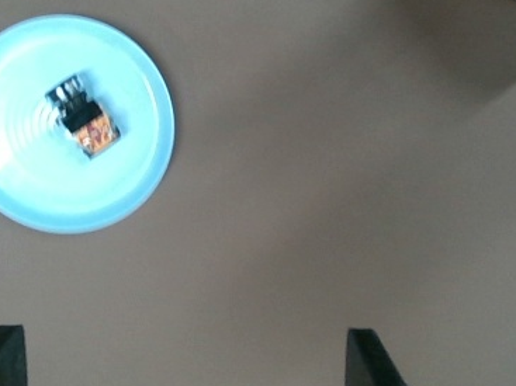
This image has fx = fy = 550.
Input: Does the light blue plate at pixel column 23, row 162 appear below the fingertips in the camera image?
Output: No.
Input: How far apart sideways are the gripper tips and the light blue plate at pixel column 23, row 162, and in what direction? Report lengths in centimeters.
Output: Approximately 16.3 cm left.
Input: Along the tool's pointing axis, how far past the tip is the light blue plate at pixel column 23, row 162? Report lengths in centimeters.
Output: 31.9 cm.
